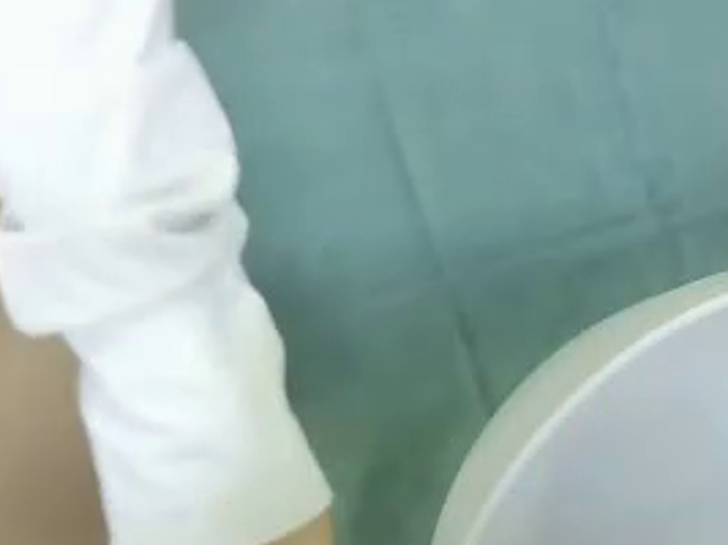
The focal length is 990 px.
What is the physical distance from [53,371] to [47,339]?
15 mm

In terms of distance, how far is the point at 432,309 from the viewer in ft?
1.456

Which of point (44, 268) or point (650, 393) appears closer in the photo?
point (650, 393)

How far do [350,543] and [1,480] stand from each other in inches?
6.26

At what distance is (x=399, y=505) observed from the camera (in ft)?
1.428

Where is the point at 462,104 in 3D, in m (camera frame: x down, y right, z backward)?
(-0.077, 0.045, -0.450)

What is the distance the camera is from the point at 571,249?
17.99 inches

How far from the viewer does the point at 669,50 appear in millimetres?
473

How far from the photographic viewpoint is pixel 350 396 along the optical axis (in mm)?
436

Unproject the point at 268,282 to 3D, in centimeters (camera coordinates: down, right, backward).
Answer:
(0.4, -4.2, -43.0)

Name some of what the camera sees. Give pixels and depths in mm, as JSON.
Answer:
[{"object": "teal mat", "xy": [609, 134], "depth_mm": 463}]

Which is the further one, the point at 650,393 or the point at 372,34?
the point at 372,34

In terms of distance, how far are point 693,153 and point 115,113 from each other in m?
0.310

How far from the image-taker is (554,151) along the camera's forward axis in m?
0.458

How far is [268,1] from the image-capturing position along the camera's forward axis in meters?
0.427

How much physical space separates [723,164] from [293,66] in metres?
0.222

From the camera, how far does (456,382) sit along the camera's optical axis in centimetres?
44.3

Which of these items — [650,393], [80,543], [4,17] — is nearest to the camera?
[650,393]
